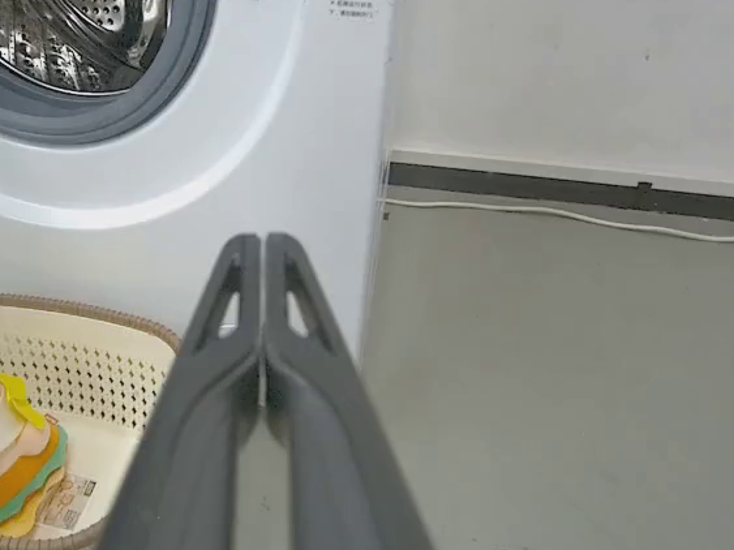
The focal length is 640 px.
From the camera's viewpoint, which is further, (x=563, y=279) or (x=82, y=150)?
(x=563, y=279)

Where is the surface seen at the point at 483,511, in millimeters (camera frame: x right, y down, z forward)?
(108, 227, 673)

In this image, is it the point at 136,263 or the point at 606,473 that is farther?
the point at 606,473

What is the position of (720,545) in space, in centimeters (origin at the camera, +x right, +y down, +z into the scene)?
(32.0, 24.7, 67.1)

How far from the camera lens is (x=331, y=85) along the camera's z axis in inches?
17.97

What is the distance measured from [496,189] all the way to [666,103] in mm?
270

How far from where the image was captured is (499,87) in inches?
39.61

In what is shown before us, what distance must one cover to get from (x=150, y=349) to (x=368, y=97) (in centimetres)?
32.7

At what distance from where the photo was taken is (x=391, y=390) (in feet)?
2.557

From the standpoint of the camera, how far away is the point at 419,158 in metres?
1.089

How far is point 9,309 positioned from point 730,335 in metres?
0.864

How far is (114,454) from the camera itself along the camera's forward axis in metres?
0.646

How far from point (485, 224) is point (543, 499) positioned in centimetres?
48.6

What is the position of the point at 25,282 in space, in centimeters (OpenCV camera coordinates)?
(-35.2, 1.0, 62.0)

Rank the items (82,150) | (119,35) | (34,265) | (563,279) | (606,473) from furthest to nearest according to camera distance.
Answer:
1. (563,279)
2. (119,35)
3. (606,473)
4. (34,265)
5. (82,150)

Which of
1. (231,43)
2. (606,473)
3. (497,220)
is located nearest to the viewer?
(231,43)

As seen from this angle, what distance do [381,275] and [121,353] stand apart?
424mm

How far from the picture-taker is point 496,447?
0.735 meters

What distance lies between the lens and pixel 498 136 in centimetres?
105.7

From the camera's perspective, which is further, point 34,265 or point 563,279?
point 563,279

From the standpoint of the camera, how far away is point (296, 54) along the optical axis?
0.447m

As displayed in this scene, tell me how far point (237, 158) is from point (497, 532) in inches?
16.91

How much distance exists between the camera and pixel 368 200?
1.685 ft
